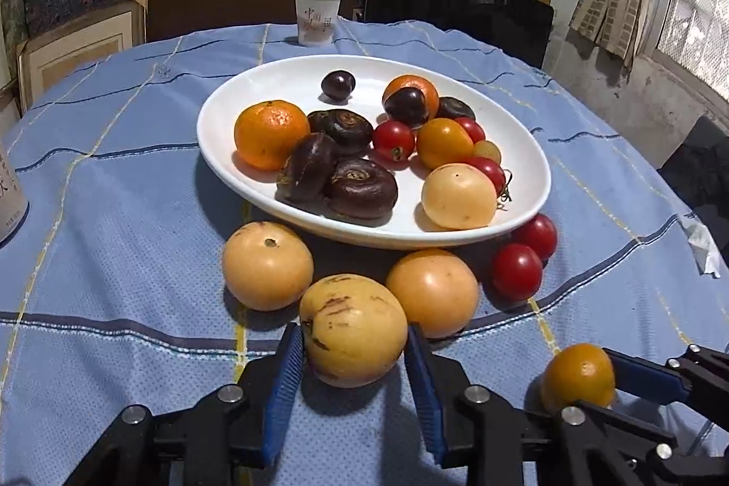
foreground pick, the blemished yellow passion fruit at (353, 330) vs the round table at (90, 199) = the blemished yellow passion fruit
required jaw opening for the blemished yellow passion fruit at (353, 330) = 3.7 cm
shallower of the white oval plate at (528, 151) and the tablecloth at (90, 274) = the tablecloth
